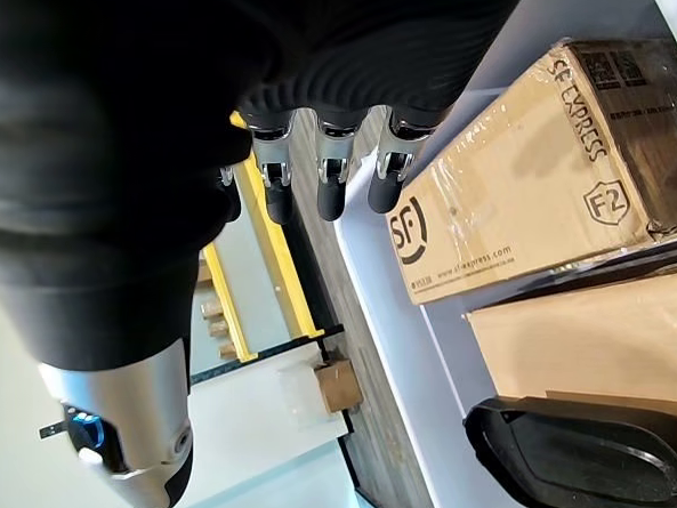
<question>Give the depth of the point at (451, 65) relative to the camera.</question>
<answer>8.5 cm.</answer>
<question>dist the point at (104, 288) to the point at (451, 65)?</question>
<answer>8.3 cm.</answer>
<question>what is distance of the point at (520, 433) to the camera</question>
<answer>43.9 cm.</answer>
<question>Could you estimate how far the point at (275, 115) is from the camera?</question>
<answer>12.0 cm.</answer>
